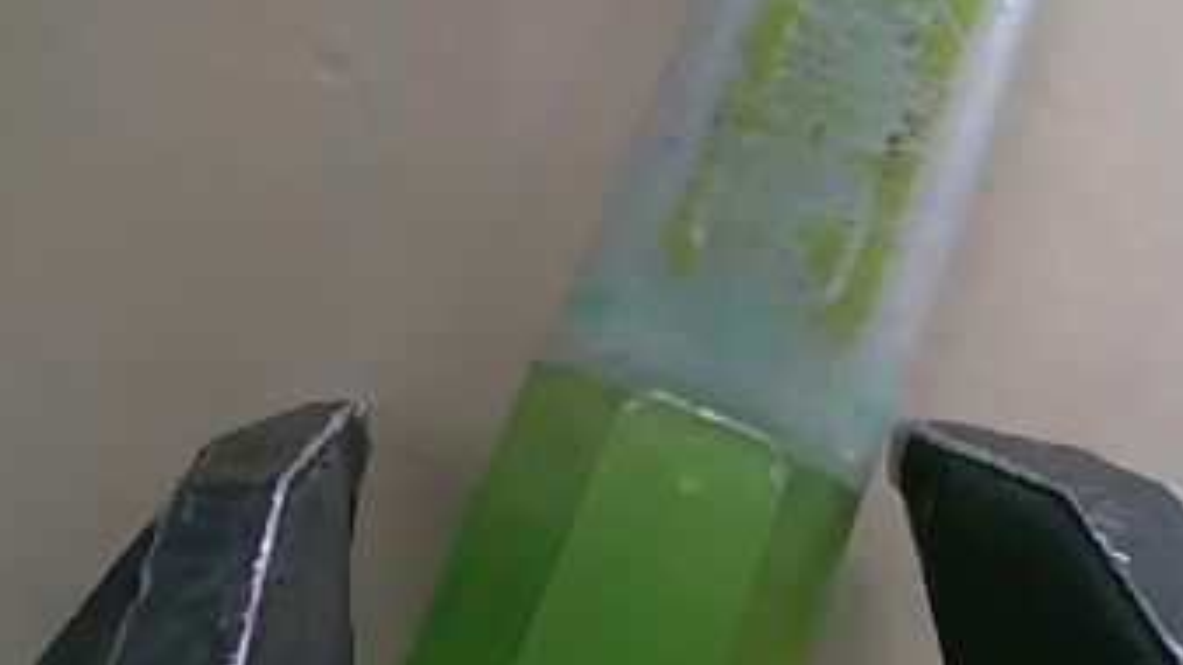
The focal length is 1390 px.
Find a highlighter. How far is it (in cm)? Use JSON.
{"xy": [778, 278], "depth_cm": 9.6}
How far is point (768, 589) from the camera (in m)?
0.09
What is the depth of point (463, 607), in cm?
9.0
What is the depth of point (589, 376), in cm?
9.4
